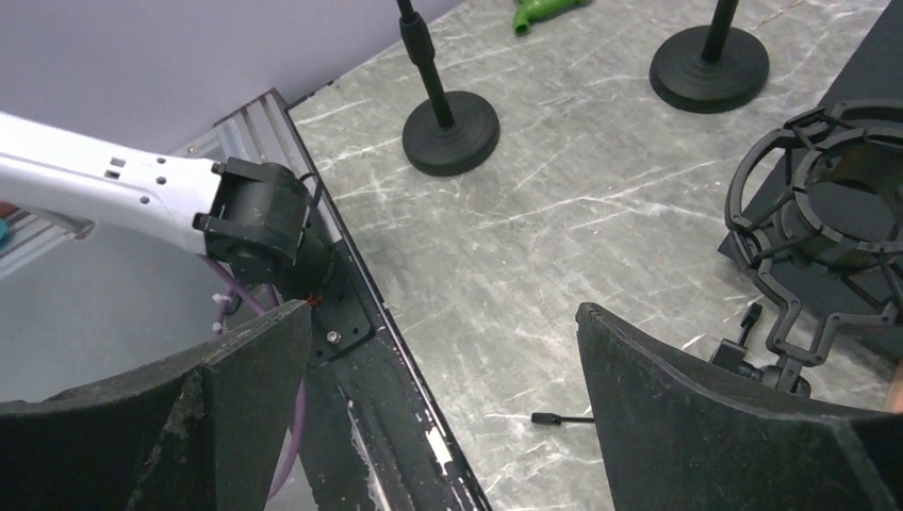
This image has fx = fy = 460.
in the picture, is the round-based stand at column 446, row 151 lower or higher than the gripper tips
Higher.
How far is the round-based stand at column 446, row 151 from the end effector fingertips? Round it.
37 cm.
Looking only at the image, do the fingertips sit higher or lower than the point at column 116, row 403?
Higher.
